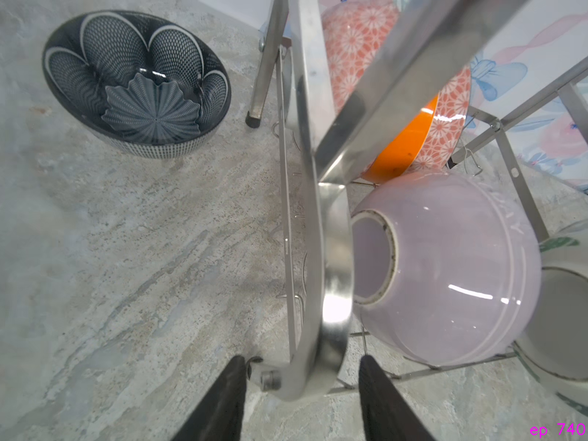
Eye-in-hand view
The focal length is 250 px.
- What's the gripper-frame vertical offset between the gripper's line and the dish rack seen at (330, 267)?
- Up by 0.043 m.
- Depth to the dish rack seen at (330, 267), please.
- 0.076 m.
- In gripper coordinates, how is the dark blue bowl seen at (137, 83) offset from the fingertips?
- Left by 0.143 m / up by 0.095 m / forward by 0.184 m.
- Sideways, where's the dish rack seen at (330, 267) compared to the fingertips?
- Right by 0.008 m.
